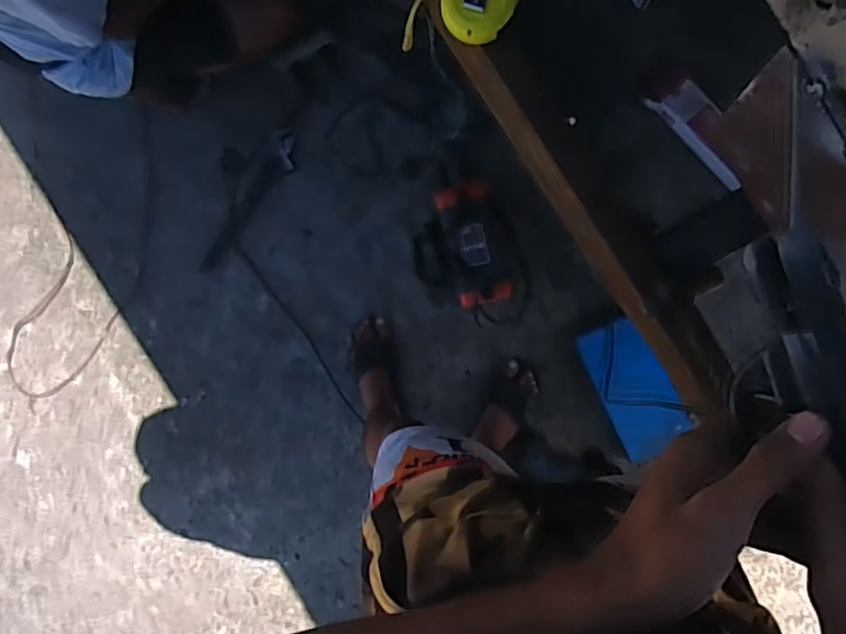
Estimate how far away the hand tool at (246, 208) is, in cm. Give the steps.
Edges: (295, 136), (205, 271)
True span across the view ≈ 36.5 cm
Span in pixels = √((295 - 205)² + (271 - 136)²) = 162 px
Focal length ≈ 600 px
Distance = focal length · true span / span in pixels = 600 · 36.5 / 162 = 135.2 cm
